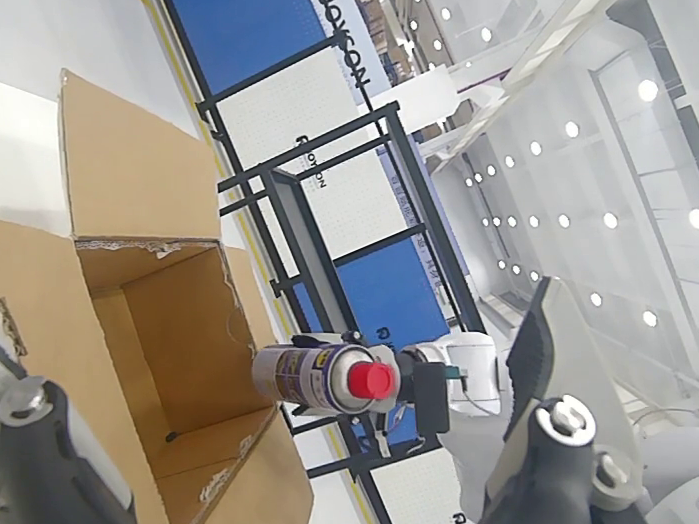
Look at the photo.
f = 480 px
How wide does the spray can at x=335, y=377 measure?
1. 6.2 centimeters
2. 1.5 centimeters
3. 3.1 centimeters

1

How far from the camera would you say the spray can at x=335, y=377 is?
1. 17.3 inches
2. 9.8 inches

1

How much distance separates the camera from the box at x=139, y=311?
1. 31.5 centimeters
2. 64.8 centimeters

2

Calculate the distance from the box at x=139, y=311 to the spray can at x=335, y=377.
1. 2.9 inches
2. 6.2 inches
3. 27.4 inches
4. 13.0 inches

4

